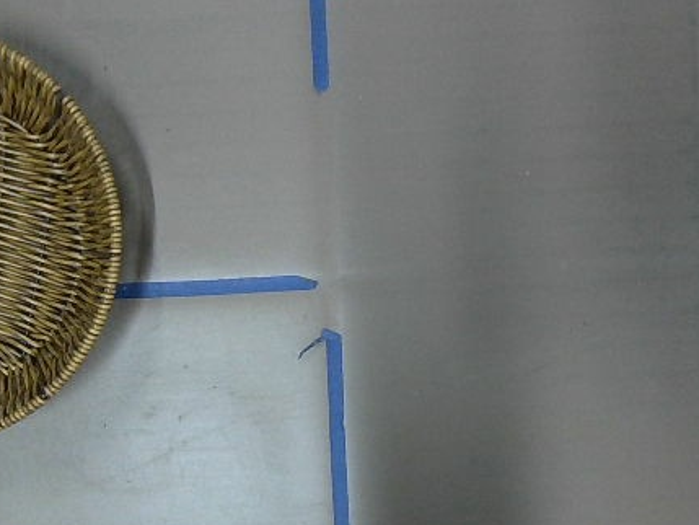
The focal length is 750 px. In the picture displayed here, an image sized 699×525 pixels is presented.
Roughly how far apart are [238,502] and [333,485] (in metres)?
0.06

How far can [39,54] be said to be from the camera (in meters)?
0.49

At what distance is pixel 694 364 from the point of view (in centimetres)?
47.7

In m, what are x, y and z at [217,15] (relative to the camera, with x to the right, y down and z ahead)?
(-0.084, -0.156, 0.489)

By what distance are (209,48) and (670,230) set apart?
0.32 m

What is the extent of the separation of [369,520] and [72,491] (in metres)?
0.19

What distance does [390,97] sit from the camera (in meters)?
0.49

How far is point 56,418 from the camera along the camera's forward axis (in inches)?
18.89

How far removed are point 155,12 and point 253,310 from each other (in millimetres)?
199

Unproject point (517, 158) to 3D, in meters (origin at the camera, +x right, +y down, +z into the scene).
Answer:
(0.107, -0.066, 0.483)

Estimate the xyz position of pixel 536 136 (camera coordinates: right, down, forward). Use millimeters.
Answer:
(119, -80, 484)

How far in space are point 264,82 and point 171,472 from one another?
25.6 centimetres

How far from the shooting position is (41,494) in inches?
18.83

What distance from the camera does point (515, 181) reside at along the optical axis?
0.48m

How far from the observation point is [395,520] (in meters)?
0.47

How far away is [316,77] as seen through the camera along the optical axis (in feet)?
1.60

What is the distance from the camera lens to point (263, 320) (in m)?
0.48

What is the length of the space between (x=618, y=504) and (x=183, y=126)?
0.37m
